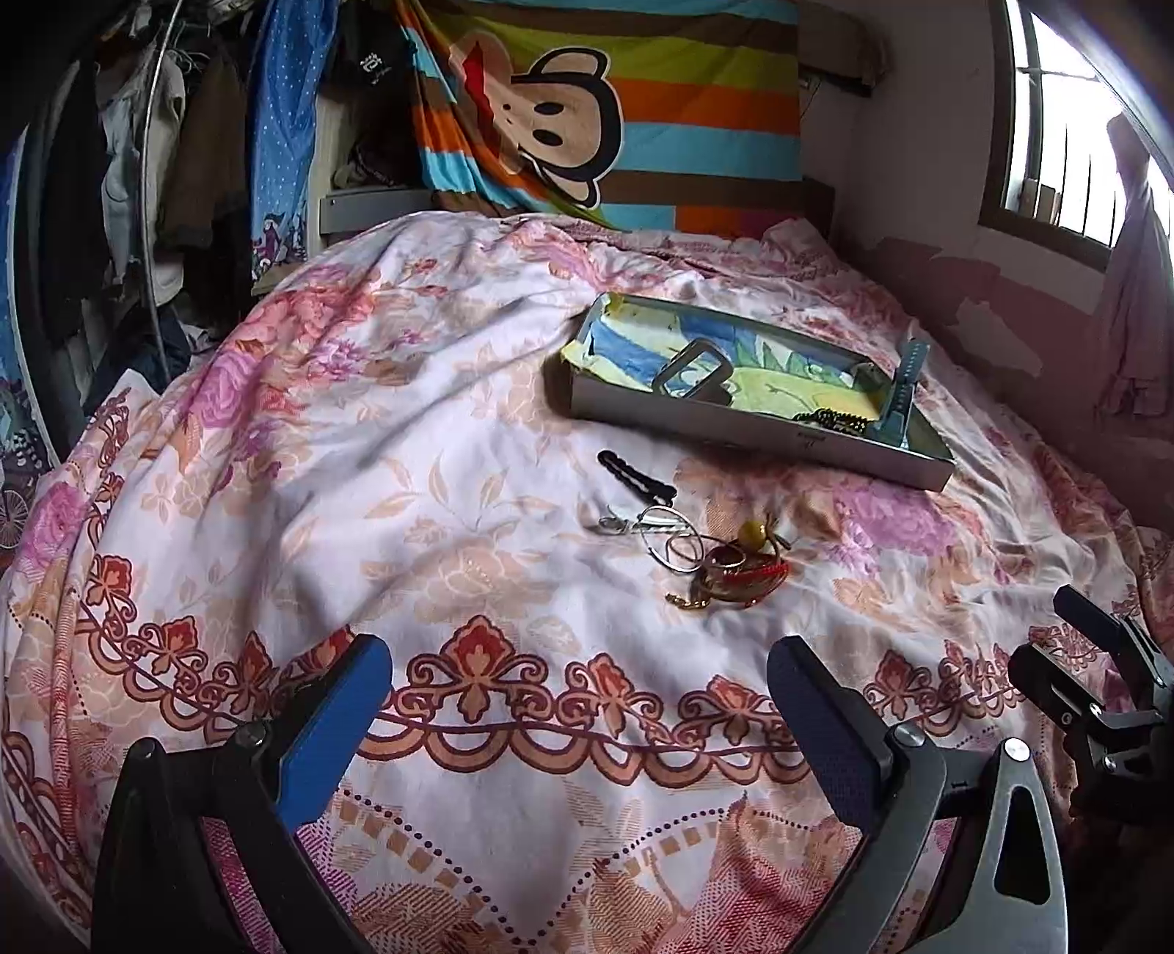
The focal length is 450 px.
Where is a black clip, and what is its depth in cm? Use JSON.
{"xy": [635, 474], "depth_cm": 29.2}
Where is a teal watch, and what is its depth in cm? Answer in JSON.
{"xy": [899, 397], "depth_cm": 30.8}
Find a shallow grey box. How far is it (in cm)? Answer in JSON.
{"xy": [756, 434], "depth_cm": 31.1}
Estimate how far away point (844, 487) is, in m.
0.30
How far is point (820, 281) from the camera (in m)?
1.17
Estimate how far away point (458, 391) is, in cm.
26.1
